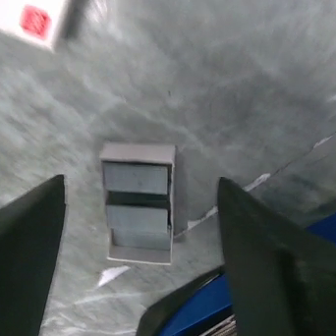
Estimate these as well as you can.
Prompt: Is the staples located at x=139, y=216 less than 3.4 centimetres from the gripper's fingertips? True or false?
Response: true

